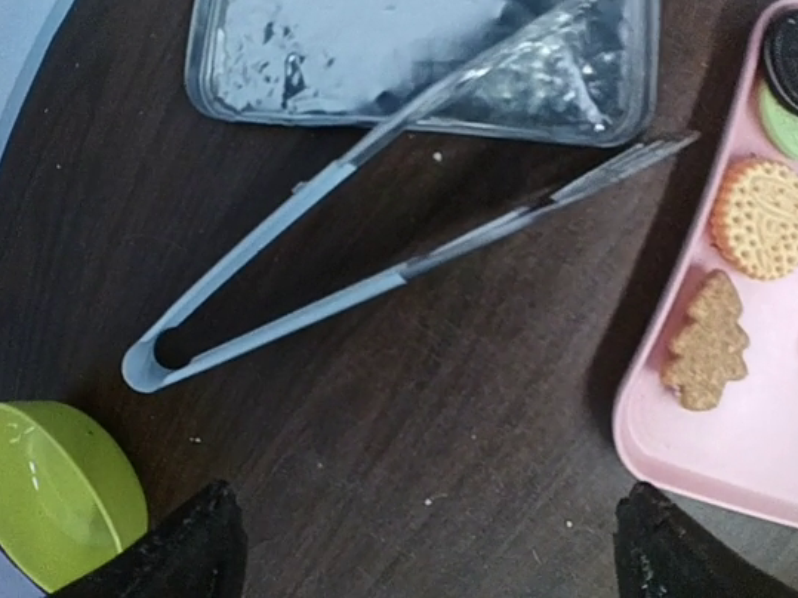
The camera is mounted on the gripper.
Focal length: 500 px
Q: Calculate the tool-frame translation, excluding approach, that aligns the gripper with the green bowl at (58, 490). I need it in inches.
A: 8.1 left / 4.6 down
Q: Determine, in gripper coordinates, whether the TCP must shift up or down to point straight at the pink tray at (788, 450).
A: down
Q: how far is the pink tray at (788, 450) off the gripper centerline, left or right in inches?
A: 6.6 right
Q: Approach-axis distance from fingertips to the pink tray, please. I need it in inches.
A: 2.5
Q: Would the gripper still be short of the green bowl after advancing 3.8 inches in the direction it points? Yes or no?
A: No.
